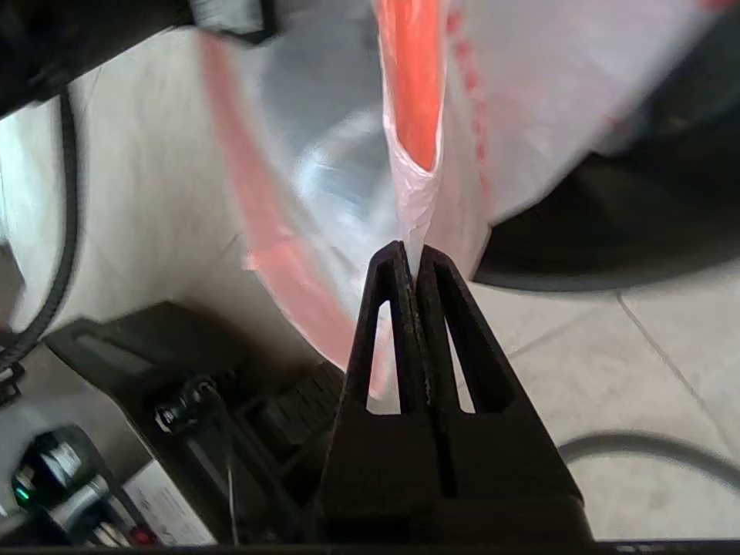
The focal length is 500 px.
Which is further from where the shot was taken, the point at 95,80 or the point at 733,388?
the point at 95,80

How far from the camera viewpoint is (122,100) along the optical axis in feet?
2.26

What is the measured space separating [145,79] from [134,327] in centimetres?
32.8

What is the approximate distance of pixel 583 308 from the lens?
44.8cm

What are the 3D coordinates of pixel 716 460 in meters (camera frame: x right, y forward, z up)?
(0.299, 0.426, -0.158)

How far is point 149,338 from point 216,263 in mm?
168

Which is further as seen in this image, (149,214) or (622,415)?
(149,214)

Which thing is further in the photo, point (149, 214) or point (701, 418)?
point (149, 214)

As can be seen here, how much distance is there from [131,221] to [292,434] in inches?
17.57

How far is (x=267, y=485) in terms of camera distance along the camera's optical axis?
0.48m

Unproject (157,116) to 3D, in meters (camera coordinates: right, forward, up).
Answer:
(-0.284, 0.663, 0.215)

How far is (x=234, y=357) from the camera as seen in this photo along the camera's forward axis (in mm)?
605

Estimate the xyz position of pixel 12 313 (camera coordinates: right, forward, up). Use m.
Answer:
(-0.797, 1.104, -0.080)

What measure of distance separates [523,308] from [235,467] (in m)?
0.31

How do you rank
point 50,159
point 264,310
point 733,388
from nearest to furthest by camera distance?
1. point 733,388
2. point 264,310
3. point 50,159

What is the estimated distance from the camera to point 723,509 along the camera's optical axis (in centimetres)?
43.8

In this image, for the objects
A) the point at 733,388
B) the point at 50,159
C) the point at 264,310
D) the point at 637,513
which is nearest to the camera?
the point at 733,388

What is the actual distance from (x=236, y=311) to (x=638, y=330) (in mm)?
499

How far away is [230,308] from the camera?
27.63 inches

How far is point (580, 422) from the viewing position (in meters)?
0.48

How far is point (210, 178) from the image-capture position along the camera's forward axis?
0.65 m

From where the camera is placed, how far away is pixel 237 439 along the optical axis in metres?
0.48

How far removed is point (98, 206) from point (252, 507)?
56.9 cm
